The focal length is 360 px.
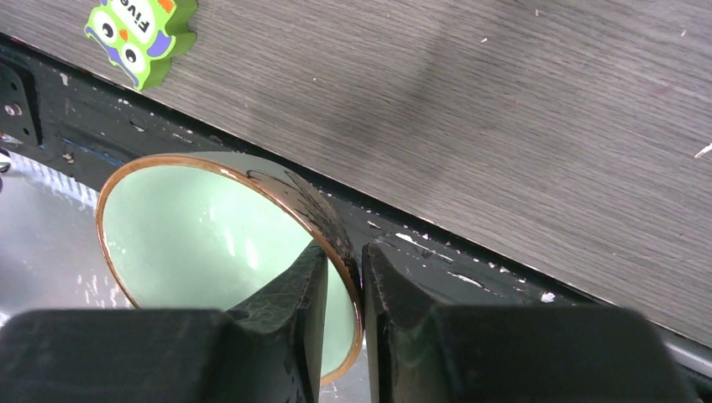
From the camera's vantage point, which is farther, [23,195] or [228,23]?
[23,195]

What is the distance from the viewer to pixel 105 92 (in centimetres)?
26.9

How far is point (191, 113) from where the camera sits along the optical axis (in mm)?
252

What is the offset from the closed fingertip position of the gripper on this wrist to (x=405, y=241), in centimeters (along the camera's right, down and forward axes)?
(3.8, 0.5, 9.3)

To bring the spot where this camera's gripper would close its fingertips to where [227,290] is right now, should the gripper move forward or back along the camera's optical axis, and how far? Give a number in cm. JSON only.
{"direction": "forward", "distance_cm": 2.5}

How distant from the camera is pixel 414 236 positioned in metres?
0.238

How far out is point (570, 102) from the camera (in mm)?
172

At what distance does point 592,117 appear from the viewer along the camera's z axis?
172 mm

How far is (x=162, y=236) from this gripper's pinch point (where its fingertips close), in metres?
0.080

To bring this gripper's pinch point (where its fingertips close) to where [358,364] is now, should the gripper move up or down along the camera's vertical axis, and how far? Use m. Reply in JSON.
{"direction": "down", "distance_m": 0.122}

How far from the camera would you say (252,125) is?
0.240 meters

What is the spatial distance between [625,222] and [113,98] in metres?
0.344

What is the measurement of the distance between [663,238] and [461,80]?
13.4 cm

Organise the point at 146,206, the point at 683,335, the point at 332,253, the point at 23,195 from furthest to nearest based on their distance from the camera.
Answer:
the point at 23,195 → the point at 683,335 → the point at 146,206 → the point at 332,253

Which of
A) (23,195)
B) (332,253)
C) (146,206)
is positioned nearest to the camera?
(332,253)

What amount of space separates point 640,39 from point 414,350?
18.0 centimetres

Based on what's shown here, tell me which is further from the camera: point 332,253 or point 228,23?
point 228,23

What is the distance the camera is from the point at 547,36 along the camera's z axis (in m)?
0.162

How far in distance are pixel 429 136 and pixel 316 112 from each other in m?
0.069

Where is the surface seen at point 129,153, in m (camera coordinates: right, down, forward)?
(-0.179, -0.043, 0.291)

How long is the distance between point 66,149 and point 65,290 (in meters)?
0.235

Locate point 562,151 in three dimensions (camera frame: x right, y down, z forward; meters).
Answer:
(0.107, -0.028, 0.183)

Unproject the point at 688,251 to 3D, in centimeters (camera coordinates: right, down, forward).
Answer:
(17.4, 2.3, 18.6)

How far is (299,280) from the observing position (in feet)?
0.322

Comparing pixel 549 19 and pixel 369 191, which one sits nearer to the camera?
pixel 549 19

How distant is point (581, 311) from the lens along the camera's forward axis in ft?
0.112
